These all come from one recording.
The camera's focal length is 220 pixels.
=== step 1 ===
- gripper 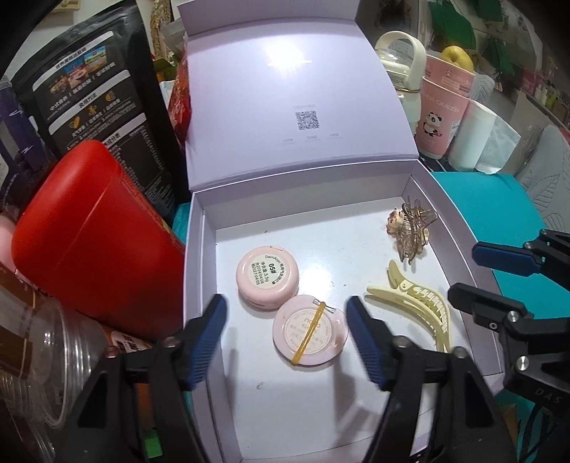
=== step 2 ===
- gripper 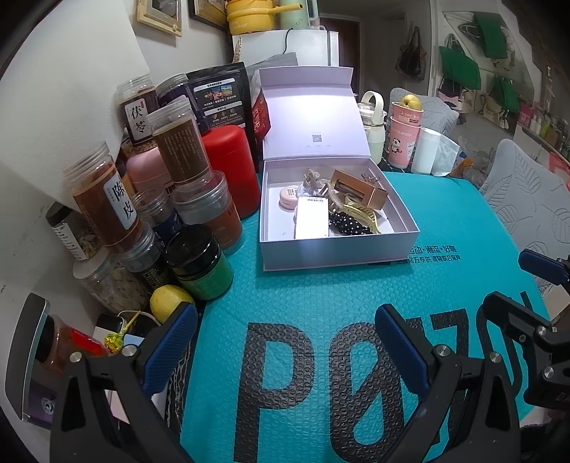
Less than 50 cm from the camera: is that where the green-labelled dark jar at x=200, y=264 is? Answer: Yes
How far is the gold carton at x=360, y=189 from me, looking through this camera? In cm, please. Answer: 34 cm
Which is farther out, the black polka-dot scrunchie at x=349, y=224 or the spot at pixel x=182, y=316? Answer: The black polka-dot scrunchie at x=349, y=224
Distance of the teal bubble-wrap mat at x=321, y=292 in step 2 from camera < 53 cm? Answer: Yes
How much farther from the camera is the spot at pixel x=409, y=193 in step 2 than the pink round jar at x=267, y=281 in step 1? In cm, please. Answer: 25 cm
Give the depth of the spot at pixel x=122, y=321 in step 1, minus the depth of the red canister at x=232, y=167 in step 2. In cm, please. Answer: -21 cm
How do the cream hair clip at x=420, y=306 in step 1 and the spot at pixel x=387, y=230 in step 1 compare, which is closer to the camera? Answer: The cream hair clip at x=420, y=306 in step 1
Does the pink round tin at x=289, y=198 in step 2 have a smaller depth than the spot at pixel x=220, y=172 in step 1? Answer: No
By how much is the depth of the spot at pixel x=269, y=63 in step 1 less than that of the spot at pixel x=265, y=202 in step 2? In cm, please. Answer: 20 cm
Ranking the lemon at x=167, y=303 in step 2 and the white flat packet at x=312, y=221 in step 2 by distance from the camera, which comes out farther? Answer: The white flat packet
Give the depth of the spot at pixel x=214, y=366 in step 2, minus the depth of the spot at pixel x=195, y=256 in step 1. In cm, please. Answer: 6 cm
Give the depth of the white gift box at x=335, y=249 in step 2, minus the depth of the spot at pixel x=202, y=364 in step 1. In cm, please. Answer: 20 cm
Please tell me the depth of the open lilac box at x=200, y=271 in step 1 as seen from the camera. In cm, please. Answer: 16 cm
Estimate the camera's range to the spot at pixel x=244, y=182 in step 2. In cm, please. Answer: 35 cm
